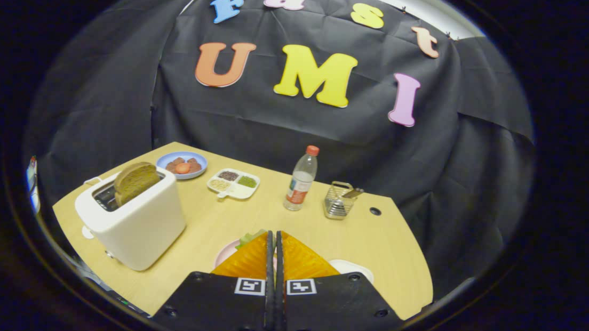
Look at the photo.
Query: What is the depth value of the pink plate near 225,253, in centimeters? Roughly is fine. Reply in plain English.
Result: Looking through the camera, the pink plate near 225,253 is about 29 centimeters away.
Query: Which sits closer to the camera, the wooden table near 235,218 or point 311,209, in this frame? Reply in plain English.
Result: Looking at the wooden table near 235,218 and point 311,209, what sits nearer the lens is the wooden table near 235,218.
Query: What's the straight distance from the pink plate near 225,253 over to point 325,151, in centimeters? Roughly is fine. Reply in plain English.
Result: Straight-line distance, the pink plate near 225,253 to point 325,151: 69 centimeters.
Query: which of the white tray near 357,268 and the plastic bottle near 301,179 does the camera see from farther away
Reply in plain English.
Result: Looking at the white tray near 357,268 and the plastic bottle near 301,179, the one further back is the plastic bottle.
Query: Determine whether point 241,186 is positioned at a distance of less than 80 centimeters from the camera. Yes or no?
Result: yes
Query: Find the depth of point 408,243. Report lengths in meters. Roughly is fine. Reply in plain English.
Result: The estimated depth of point 408,243 from the camera is 0.43 meters.
